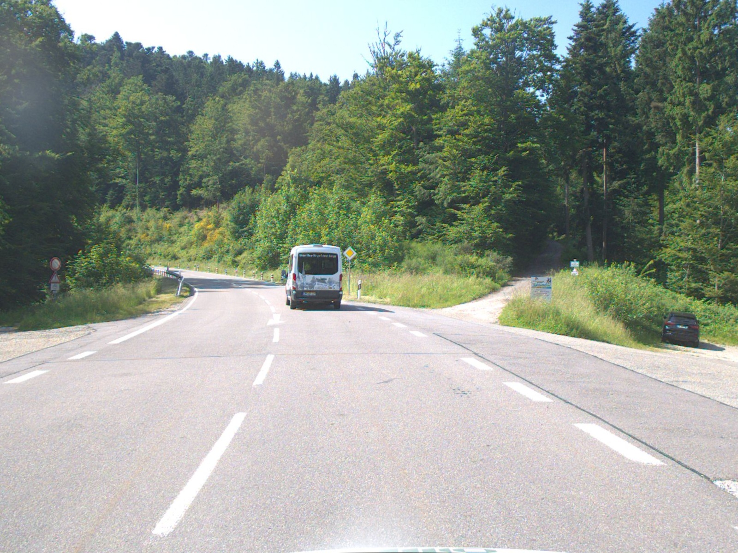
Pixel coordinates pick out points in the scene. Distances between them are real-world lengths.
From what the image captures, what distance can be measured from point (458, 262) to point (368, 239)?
10.1 m

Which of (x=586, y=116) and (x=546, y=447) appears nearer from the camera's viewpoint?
(x=546, y=447)

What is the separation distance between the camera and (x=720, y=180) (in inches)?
1885

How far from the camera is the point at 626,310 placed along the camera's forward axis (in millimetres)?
35855

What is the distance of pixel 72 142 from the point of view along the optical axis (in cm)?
6741

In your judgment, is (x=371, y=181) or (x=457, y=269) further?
(x=371, y=181)

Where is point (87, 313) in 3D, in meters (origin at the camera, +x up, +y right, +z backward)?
(-1.37, -11.09, -29.83)

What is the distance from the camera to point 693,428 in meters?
7.49

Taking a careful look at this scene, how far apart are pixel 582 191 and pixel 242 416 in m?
68.5

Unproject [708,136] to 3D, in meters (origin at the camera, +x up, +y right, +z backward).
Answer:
(9.45, 24.04, -51.85)

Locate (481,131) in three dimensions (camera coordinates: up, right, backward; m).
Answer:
(11.41, 9.28, -60.90)

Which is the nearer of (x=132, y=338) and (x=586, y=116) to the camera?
(x=132, y=338)

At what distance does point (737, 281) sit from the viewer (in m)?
47.7

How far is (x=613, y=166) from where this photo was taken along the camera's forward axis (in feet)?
254

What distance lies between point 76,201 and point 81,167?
401 centimetres

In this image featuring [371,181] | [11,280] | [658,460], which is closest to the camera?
[658,460]

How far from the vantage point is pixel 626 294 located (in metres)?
35.3

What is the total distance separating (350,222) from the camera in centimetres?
6585

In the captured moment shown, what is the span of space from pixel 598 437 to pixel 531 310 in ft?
73.2

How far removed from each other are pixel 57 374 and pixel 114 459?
20.6 feet

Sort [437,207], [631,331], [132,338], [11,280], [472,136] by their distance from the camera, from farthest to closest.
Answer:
[437,207], [472,136], [11,280], [631,331], [132,338]

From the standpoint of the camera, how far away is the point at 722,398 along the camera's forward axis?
10.1 metres

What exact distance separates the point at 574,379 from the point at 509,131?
2276 inches
